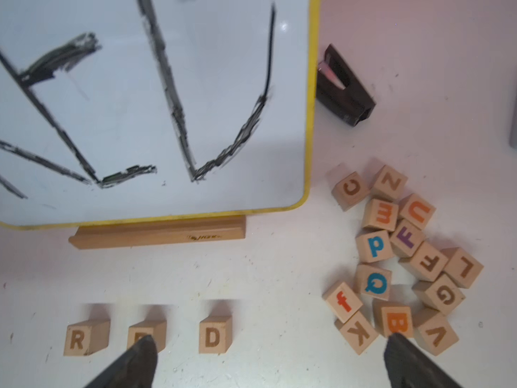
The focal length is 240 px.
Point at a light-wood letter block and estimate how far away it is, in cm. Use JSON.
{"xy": [216, 335], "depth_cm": 25.9}
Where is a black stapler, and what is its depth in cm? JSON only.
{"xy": [345, 98], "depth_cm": 31.1}
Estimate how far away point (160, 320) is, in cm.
29.4
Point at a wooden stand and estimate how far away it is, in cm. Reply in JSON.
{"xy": [220, 227], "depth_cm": 25.4}
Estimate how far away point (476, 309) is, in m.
0.274
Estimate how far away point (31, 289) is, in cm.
31.2
